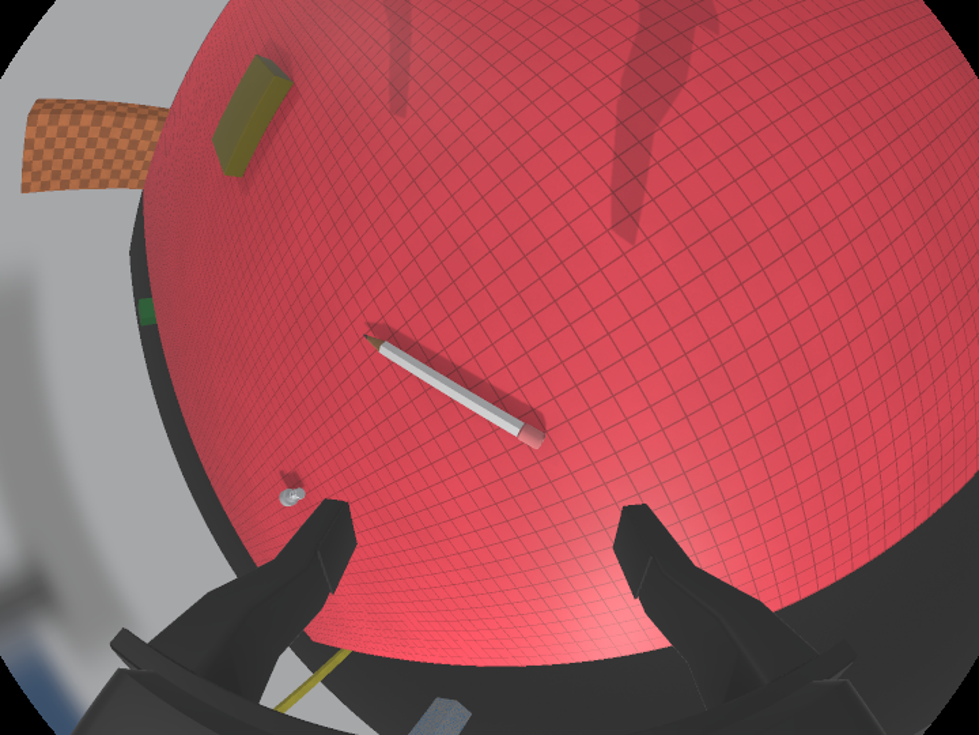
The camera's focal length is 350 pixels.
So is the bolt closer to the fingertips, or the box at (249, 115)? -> the bolt
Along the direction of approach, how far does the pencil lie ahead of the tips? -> 0.082 meters
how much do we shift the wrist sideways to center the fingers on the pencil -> left 0.013 meters
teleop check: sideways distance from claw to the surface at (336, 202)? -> left 0.094 meters
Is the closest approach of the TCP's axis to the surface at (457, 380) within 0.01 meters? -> no
